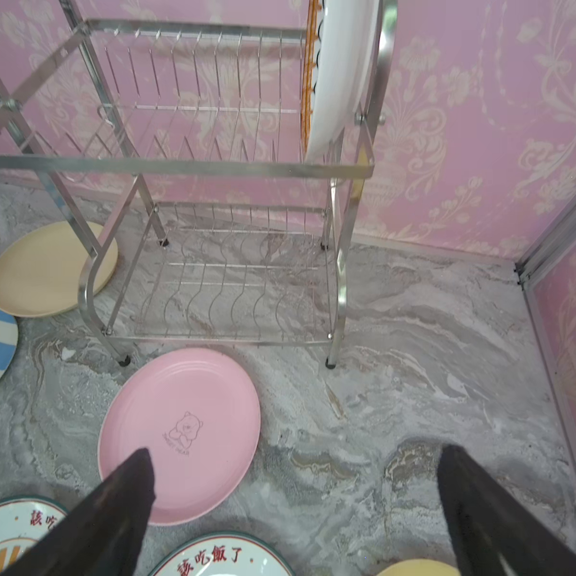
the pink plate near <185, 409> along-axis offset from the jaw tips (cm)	26.8
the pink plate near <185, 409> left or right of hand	left
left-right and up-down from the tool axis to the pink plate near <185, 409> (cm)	14.9 to the left / 26.6 down
